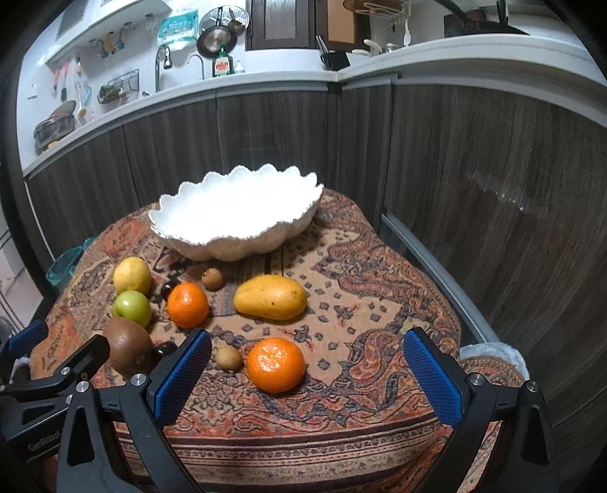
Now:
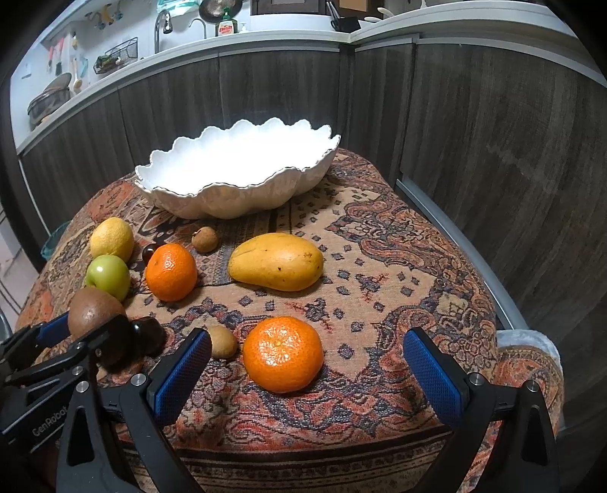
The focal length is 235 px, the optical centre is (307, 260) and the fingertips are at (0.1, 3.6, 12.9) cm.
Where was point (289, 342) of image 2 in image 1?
[279, 355]
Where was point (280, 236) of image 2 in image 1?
[274, 278]
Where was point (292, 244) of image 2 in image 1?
[282, 284]
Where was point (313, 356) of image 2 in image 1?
[297, 365]
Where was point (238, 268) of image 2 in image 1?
[240, 303]
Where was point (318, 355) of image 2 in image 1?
[300, 365]
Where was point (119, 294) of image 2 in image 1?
[144, 322]
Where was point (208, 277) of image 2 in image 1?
[217, 309]
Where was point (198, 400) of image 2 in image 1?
[212, 401]
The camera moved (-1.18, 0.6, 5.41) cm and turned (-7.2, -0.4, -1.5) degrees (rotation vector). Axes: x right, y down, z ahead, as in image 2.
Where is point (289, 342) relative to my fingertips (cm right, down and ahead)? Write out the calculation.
In image 1: (279, 355)
Lens distortion: too large to triangulate
Depth by eye ≈ 11.6 cm
Right of the camera ≈ -0.9 cm
Down from the camera ≈ 4.2 cm
From the fingertips = (right, down, depth) - fingertips = (-0.9, 4.2, 11.6) - (0.1, 3.6, 12.9) = (-1.0, 0.6, -1.3) cm
Is that point where the fingertips would close? yes
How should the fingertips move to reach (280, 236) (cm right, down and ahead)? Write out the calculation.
In image 1: (274, 278)
Lens distortion: small
Without the rotation = (274, 278) rotated by (7.2, 0.4, 1.5) degrees = (276, 248)
Disparity in y = 248 - 236 = 12 px
Pixels from centre = 248 - 260 = -12 px
Depth = (focal length · move down - pixels from centre · move ahead) / disparity = (235 · 0.6 - (-12) · 5.41) / 12 = (141 - (-64.92)) / 12 = 205.92 / 12 = 17.2 cm
Right of the camera = (x - centre x) · depth / focal length = (280 - 307) · 17.2 / 235 = -2.0 cm
Down from the camera = (y - centre y) · depth / focal length = (236 - 260) · 17.2 / 235 = -1.8 cm
From the fingertips = (right, down, depth) - fingertips = (-2.0, -1.8, 17.2) - (0.1, 3.6, 12.9) = (-2.1, -5.4, 4.3) cm
Is that point where the fingertips would close? no
